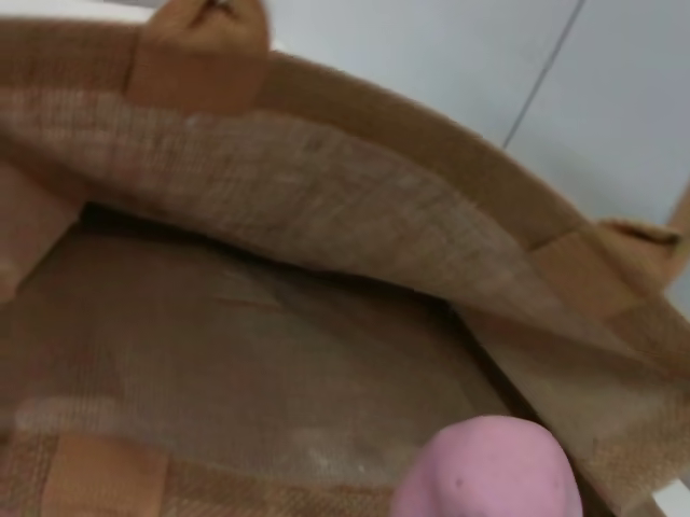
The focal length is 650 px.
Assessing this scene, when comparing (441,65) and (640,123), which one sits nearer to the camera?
(640,123)

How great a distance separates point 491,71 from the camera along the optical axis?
499 mm

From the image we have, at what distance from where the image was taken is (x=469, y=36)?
515 millimetres

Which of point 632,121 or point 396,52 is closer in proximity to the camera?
point 632,121

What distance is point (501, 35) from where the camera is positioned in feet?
1.598

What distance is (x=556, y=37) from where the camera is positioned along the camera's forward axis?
44.7 centimetres

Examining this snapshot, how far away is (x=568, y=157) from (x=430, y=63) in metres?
0.166

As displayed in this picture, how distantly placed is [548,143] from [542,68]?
52 mm

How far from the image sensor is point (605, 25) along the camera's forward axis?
0.417 metres

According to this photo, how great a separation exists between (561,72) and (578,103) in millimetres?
27

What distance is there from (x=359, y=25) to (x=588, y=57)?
0.880ft

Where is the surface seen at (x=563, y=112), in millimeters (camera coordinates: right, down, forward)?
(144, -101, 448)

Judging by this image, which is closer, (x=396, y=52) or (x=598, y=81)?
(x=598, y=81)

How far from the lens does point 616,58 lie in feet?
1.353

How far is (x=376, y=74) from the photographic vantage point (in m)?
0.618

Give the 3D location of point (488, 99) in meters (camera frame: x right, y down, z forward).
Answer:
(0.105, -0.123, 0.503)

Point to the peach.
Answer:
(484, 467)

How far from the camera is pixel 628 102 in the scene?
1.342 feet
